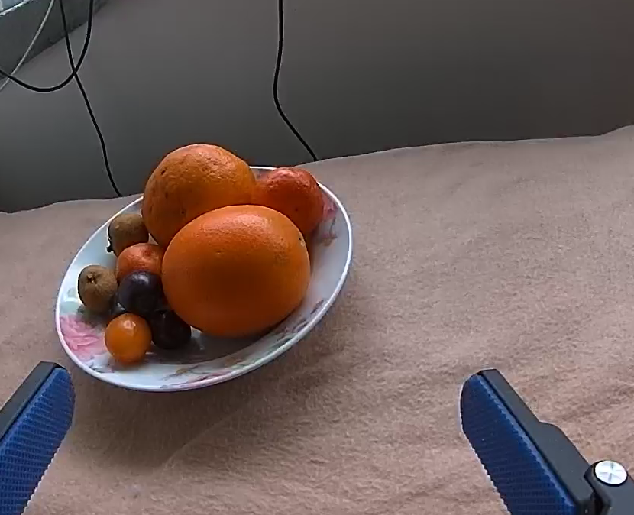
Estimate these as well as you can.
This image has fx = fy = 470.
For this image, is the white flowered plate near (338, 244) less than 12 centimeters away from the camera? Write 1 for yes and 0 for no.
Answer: 0
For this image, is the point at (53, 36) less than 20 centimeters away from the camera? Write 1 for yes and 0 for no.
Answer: 0
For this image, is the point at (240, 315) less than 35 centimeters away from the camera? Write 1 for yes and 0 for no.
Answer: 1
